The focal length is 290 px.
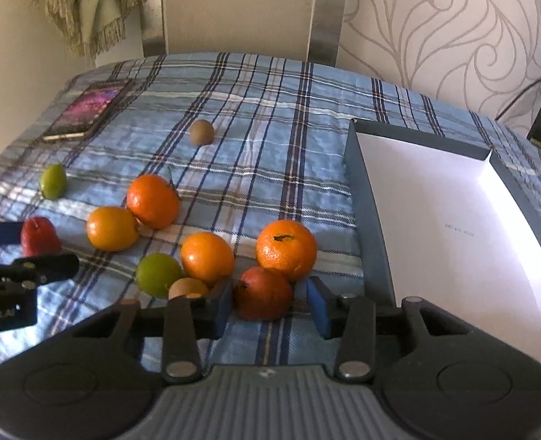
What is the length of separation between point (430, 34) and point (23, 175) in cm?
67.7

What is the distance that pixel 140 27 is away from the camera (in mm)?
459

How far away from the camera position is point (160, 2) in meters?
0.417

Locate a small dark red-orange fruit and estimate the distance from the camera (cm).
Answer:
[262,293], 14.7 cm

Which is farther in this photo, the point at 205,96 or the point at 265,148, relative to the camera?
the point at 205,96

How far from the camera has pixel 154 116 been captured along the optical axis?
312 mm

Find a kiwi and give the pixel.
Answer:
(186, 287)

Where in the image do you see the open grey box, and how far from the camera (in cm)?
(368, 220), 18.2 cm

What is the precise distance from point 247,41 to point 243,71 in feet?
0.474

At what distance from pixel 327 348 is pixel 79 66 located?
2.295ft

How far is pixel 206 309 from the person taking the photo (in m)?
0.092

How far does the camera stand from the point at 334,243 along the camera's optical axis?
205 millimetres

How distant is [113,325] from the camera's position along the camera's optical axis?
74mm

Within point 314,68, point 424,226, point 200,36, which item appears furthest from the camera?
point 200,36

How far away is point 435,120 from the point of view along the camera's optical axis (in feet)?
1.195

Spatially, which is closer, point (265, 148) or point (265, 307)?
point (265, 307)

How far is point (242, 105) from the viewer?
13.28 inches

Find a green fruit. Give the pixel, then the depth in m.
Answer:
(158, 273), 0.156 m

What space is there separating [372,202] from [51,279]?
20.1cm

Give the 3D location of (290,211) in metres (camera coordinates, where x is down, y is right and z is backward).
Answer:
(-0.007, 0.015, -0.223)

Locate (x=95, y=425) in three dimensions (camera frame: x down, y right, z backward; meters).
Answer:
(0.036, -0.031, -0.036)
